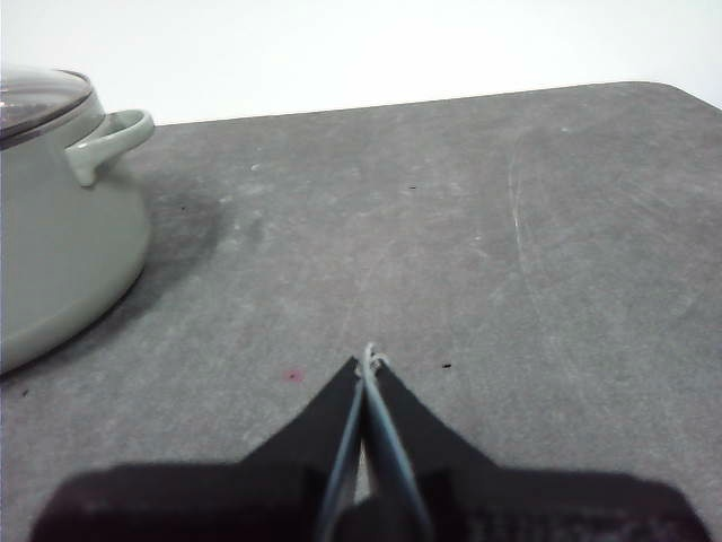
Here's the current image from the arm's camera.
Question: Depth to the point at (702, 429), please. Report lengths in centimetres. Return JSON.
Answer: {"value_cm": 24.0}

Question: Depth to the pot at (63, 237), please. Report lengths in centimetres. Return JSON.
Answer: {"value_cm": 29.3}

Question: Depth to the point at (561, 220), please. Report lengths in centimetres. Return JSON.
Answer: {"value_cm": 41.1}

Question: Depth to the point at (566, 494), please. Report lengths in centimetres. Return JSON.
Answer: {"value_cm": 5.5}

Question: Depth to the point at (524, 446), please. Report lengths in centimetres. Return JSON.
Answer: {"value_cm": 24.0}

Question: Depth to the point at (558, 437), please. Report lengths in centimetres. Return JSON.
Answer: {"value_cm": 24.3}

